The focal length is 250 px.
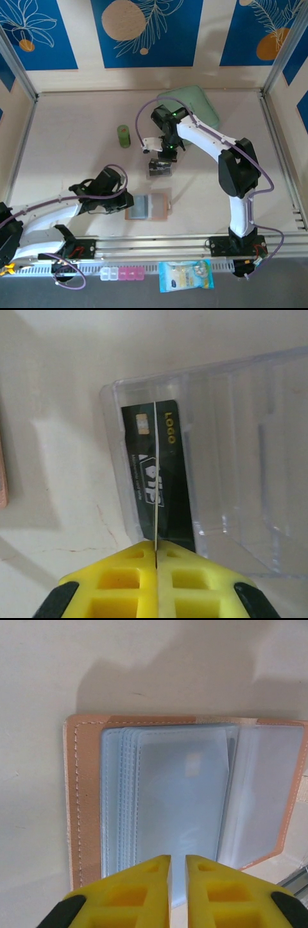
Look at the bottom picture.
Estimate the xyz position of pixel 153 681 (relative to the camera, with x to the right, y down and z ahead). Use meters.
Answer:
(0.000, -0.038, 0.102)

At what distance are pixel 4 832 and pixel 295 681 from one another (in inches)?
6.84

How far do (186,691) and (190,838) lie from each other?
0.231 feet

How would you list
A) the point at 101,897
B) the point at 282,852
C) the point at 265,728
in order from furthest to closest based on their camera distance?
the point at 282,852
the point at 265,728
the point at 101,897

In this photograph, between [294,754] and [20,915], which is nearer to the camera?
[20,915]

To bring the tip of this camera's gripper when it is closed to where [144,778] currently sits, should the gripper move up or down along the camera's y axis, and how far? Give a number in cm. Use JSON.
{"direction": "up", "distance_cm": 3.3}

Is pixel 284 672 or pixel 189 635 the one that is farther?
pixel 284 672

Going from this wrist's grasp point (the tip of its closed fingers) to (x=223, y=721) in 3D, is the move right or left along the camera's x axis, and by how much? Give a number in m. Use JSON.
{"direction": "right", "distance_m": 0.027}

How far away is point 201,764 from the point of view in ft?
0.37

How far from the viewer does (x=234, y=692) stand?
12.8cm

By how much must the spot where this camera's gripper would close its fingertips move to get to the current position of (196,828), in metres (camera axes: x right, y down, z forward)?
(0.012, -0.008, 0.031)

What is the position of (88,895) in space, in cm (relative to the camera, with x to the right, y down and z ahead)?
(-1.7, 3.1, 6.6)

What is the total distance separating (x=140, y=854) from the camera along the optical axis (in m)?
0.11

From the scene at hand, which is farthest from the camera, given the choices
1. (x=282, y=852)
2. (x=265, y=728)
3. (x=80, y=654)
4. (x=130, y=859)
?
(x=282, y=852)

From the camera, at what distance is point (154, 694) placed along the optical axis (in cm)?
10.5

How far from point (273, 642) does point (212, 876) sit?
0.421 feet

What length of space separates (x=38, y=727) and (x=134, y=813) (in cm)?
4.6

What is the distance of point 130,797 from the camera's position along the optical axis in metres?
0.10

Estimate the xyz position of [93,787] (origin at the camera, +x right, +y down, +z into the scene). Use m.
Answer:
(-0.022, 0.005, 0.097)

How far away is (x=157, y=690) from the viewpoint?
0.10m

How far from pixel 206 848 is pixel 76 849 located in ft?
0.23

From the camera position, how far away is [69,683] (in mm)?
87

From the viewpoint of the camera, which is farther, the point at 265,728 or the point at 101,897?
the point at 265,728

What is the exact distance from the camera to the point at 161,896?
63 mm

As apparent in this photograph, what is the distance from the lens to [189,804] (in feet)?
0.38

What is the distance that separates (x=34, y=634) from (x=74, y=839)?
0.07 m

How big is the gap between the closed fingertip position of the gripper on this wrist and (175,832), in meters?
0.03
